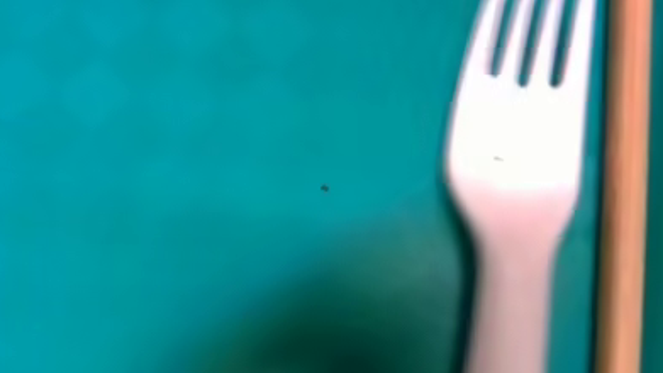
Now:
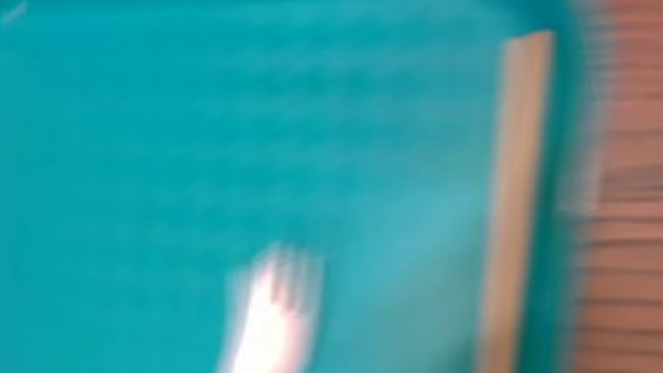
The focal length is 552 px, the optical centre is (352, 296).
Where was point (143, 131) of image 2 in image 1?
out of view
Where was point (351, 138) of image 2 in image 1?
[330, 91]
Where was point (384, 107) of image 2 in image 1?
[389, 46]
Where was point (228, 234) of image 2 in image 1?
[69, 254]
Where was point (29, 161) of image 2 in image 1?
out of view
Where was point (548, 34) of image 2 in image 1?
out of view
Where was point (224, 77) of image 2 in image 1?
out of view
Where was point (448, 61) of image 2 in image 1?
out of view
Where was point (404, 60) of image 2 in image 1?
out of view
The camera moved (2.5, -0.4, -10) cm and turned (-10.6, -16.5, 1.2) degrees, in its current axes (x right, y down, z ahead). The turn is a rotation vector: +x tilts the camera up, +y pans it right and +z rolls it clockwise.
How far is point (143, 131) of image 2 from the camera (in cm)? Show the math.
Same point in image 1: out of view, so can't triangulate
Depth by eye: about 22.8 cm
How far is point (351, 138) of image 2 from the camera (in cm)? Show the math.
Same point in image 1: (330, 91)
Lens distortion: small
Without the rotation = (330, 91) rotated by (10.6, 16.5, -1.2) degrees = (492, -46)
Shift in y = -46 - 138 = -184 px
Pixels from centre = -46 - 296 = -342 px
Depth = (focal length * move down - pixels from centre * move ahead) / shift = (552 * (-0.4) - (-342) * (-10)) / (-184) = (-220.8 - 3420) / (-184) = -3640.8 / (-184) = 19.8 cm
